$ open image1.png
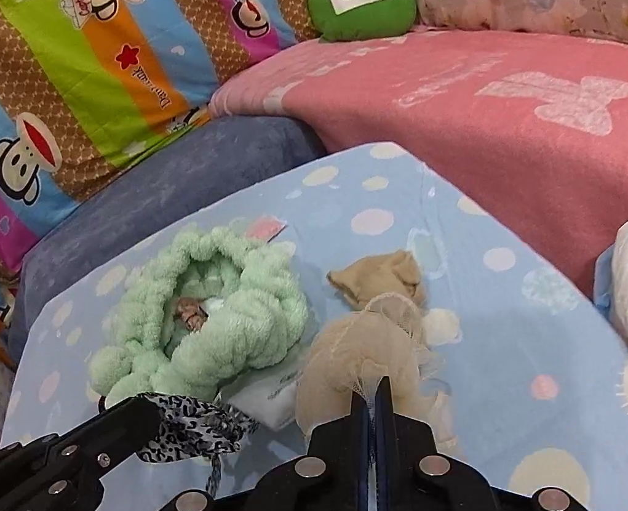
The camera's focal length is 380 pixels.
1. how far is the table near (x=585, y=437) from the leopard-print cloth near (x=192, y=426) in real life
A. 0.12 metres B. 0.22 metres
B
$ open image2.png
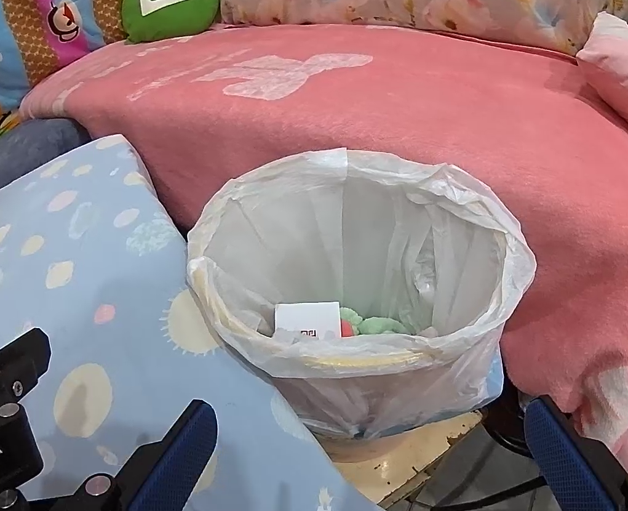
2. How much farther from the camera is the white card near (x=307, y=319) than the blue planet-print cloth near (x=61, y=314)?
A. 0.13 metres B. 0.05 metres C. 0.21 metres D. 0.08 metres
A
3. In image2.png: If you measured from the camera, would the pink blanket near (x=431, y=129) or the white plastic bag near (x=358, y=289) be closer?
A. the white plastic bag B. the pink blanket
B
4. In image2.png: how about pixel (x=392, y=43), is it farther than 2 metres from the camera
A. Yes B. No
B
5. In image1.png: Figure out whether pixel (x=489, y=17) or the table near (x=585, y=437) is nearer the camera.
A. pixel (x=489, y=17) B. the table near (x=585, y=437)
B
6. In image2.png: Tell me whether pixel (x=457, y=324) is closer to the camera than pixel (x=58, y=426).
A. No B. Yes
A
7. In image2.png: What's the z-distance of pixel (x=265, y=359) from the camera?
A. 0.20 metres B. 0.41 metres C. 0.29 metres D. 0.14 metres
A
